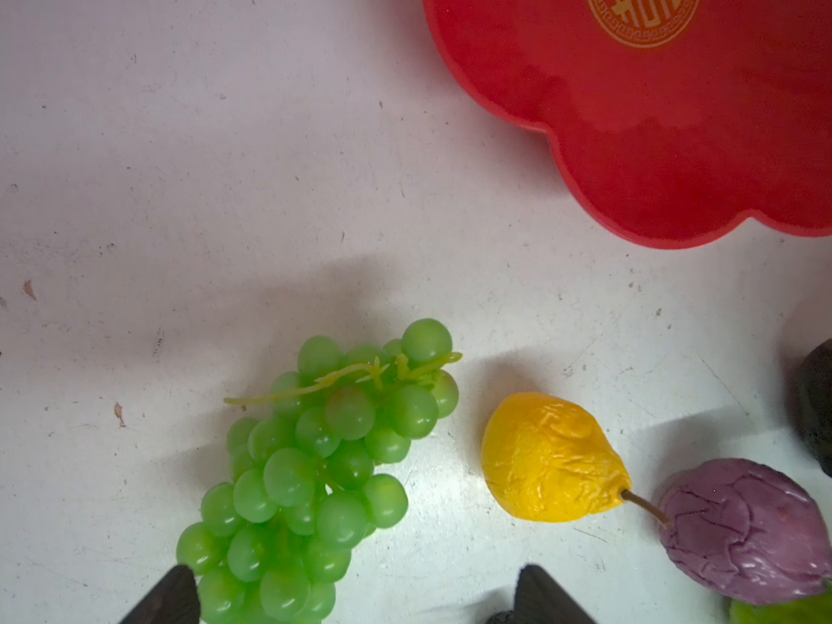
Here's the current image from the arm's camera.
Question: Which side edge of the image is the yellow fruit seen at 554,471 close to, right or left?
Answer: right

Question: If a card slides sideways across the lens and the yellow fruit seen at 554,471 is still visible after the veined purple ball is hidden, which side did the card come from, right or left?
Answer: right

